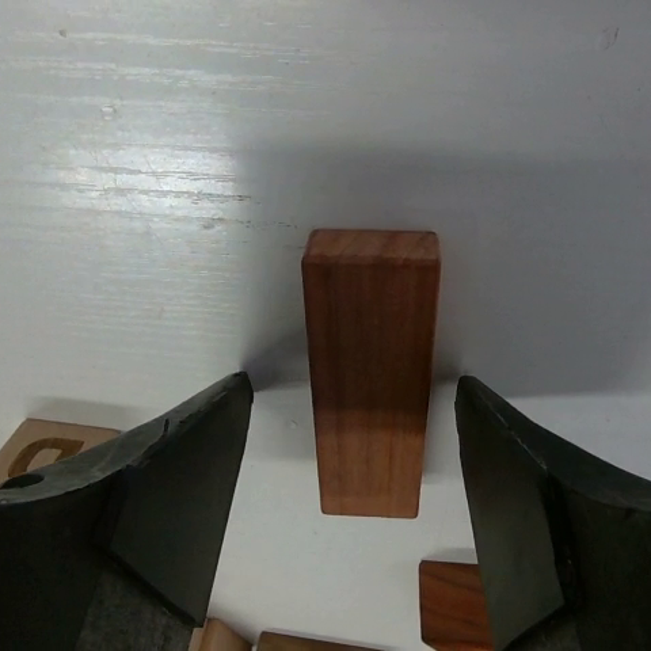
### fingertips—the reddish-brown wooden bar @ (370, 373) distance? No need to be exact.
0.02 m

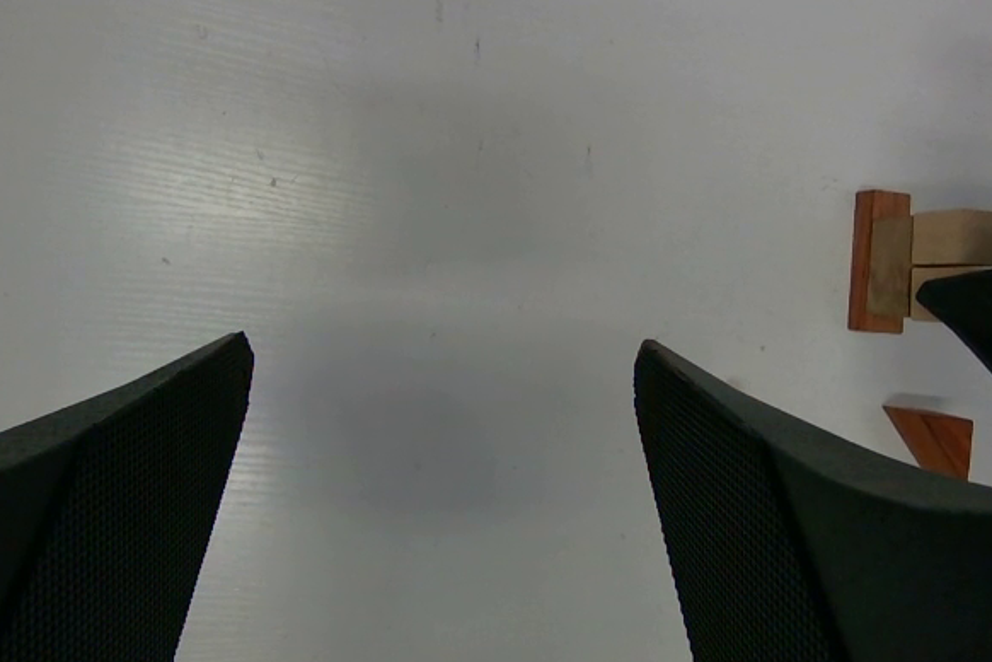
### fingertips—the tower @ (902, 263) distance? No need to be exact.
0.36 m

